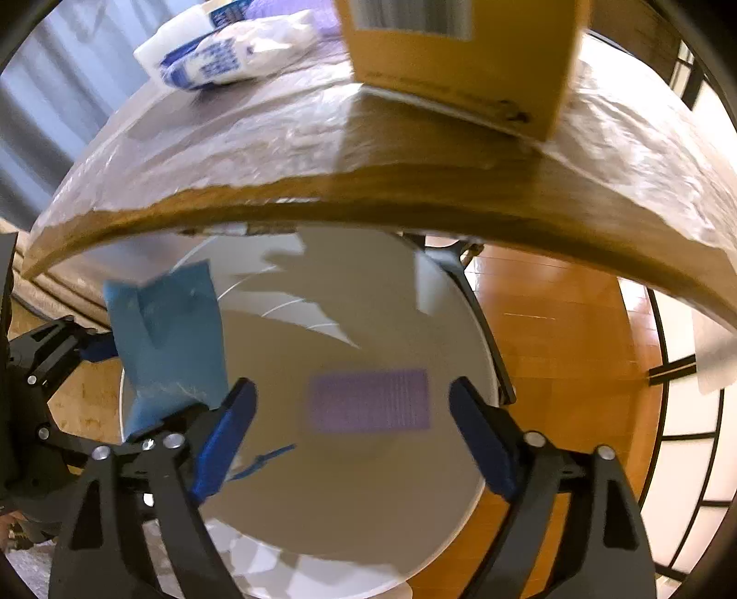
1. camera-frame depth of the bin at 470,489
about 12 cm
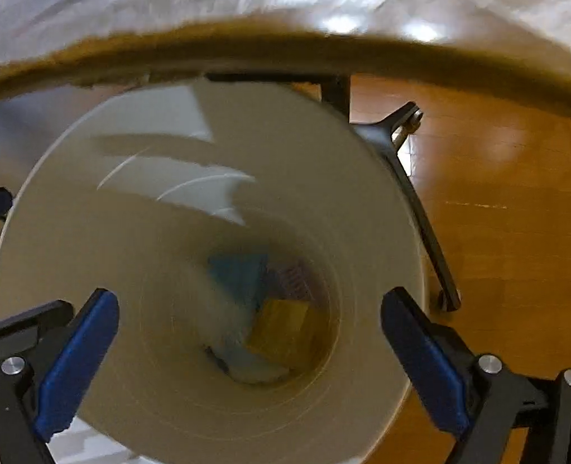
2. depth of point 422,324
about 9 cm
